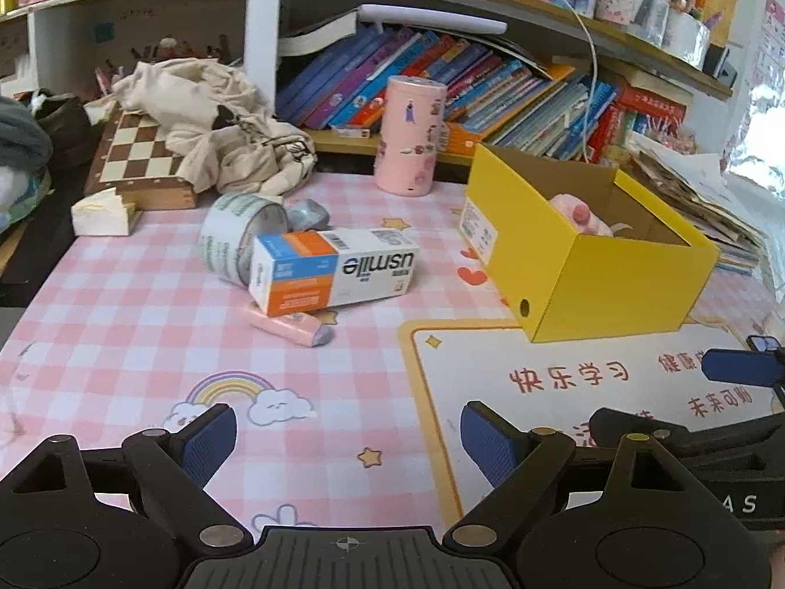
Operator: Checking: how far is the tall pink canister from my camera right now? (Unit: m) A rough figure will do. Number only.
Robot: 0.55
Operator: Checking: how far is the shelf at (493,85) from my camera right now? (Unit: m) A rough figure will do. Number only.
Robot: 0.66
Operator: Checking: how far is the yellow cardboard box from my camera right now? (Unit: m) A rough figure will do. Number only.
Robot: 0.34
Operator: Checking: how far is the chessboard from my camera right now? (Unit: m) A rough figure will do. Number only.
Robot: 0.49
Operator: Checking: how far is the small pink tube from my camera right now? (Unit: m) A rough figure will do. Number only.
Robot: 0.35
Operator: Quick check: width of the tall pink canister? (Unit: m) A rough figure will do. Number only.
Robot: 0.08
